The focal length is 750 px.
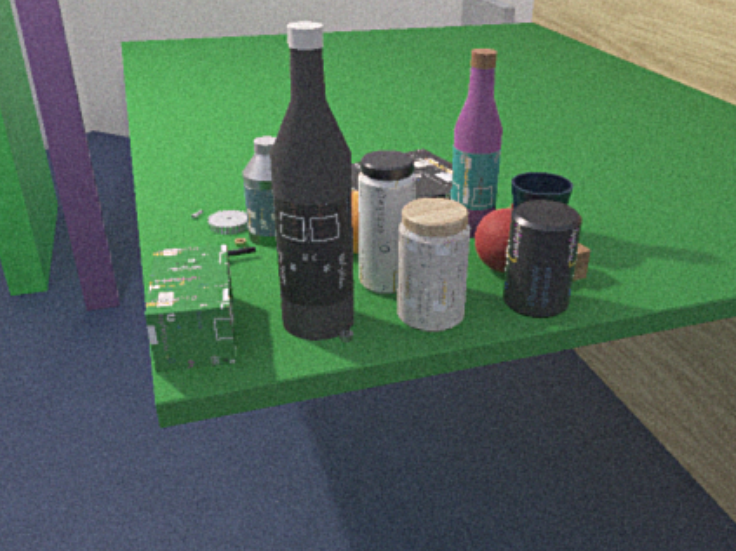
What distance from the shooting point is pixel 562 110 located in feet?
4.83

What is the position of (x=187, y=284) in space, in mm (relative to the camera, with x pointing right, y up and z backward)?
(-176, -9, -736)

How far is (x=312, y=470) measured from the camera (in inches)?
72.70

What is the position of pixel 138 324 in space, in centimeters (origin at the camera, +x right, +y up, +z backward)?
(-73.8, -15.8, -243.9)

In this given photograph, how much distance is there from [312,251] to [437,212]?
0.13 metres

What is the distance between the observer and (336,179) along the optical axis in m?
0.69

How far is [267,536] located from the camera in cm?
166.6

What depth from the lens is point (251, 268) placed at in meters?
0.90

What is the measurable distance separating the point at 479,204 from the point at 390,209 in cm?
19.9

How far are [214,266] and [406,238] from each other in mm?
198

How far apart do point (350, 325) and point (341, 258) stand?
8.7 cm

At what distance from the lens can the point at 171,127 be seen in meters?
1.36

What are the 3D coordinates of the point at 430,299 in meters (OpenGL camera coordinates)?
(0.063, -0.025, -0.751)

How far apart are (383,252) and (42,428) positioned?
153.1cm

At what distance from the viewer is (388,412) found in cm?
203.7

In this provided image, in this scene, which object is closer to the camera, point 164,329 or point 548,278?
point 164,329

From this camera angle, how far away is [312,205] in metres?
0.69

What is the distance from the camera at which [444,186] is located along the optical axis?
1.07 m

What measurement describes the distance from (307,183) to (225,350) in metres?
0.18
